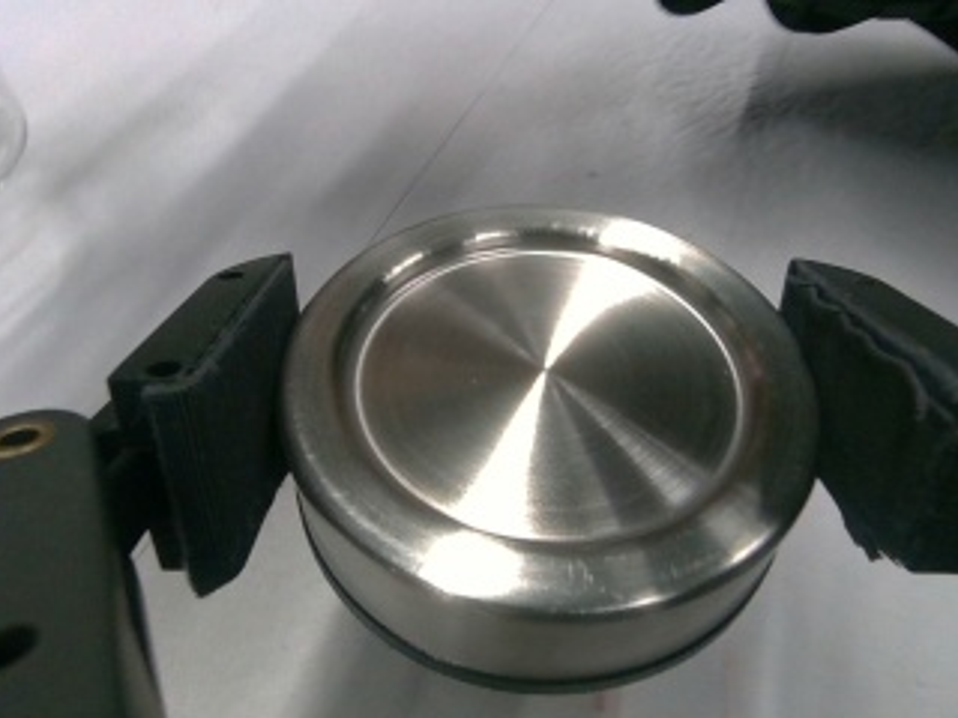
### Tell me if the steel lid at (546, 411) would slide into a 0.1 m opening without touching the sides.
Yes

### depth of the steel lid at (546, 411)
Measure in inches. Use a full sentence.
Seen from the camera, the steel lid at (546, 411) lies at a depth of 3.3 in.

